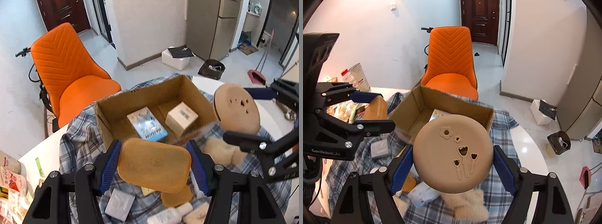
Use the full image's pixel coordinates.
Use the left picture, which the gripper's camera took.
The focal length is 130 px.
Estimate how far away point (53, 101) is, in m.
0.69
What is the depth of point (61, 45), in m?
0.63
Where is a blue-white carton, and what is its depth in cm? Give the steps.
Position in the image: (146, 125)
Opposite edges: (137, 133), (156, 118)
Size in the image = sqrt((156 - 137)^2 + (133 - 118)^2) = 24 px
Physical size: about 5.5 cm
Depth = focal length * physical size / size in the image = 130 * 5.5 / 24 = 29.8 cm
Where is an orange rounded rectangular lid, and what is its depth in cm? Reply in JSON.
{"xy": [154, 164], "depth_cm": 9.8}
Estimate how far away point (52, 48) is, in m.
0.59
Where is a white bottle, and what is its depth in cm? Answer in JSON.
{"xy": [166, 217], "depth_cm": 16.6}
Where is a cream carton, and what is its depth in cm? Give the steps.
Position in the image: (181, 117)
Opposite edges: (170, 129), (189, 107)
Size in the image = sqrt((189 - 170)^2 + (129 - 107)^2) = 29 px
Physical size: about 6.5 cm
Depth = focal length * physical size / size in the image = 130 * 6.5 / 29 = 29.1 cm
